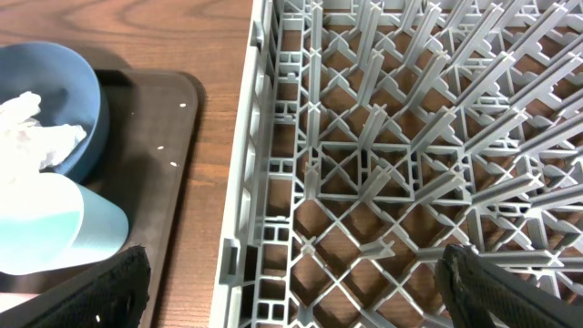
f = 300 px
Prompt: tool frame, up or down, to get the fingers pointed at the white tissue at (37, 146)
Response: down

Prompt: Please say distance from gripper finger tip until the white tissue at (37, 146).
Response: 329 mm

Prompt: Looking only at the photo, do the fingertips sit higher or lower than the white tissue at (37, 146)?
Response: lower

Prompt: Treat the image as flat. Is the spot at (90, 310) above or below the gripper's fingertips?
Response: below

